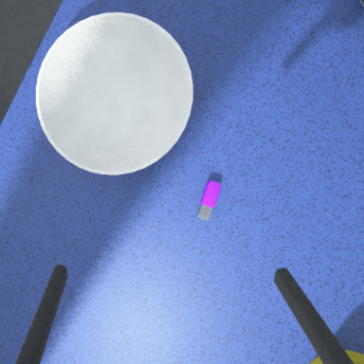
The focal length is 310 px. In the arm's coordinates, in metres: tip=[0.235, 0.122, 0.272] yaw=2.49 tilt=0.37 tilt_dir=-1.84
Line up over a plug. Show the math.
Plug: pixel (208, 199)
Spot straight below the gripper: (176, 216)
Offset right in the picture ≈ 0.032 m
Offset up in the picture ≈ 0.021 m
Picture right, in the arm's axes = (cos(yaw), sin(yaw)) = (cos(2.49), sin(2.49)) = (-0.795, 0.606)
Picture up, in the arm's axes = (-sin(yaw), cos(yaw)) = (-0.606, -0.795)
Move = offset right × picture right + offset up × picture up = 0.032 × (-0.795, 0.606) + 0.021 × (-0.606, -0.795) = (-0.038, 0.003) m
New position = tip + move = (0.235, 0.122) + (-0.038, 0.003) = (0.197, 0.125) m
Length of the move = √((-0.038)² + 0.003²) = 0.038 m
Lined up before the move (within 0.02 m)? 0.038 ≥ 0.02, so no
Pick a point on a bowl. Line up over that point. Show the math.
Bowl: pixel (114, 93)
Spot straight below the gripper: (176, 216)
Offset right in the picture ≈ -0.069 m
Offset up in the picture ≈ 0.132 m
Picture right, in the arm's axes = (cos(yaw), sin(yaw)) = (cos(2.49), sin(2.49)) = (-0.795, 0.606)
Picture up, in the arm's axes = (-sin(yaw), cos(yaw)) = (-0.606, -0.795)
Move = offset right × picture right + offset up × picture up = -0.069 × (-0.795, 0.606) + 0.132 × (-0.606, -0.795) = (-0.025, -0.147) m
New position = tip + move = (0.235, 0.122) + (-0.025, -0.147) = (0.210, -0.025) m
Length of the move = √((-0.025)² + (-0.147)²) = 0.149 m
Lined up before the move (within 0.02 m)? 0.149 ≥ 0.02, so no
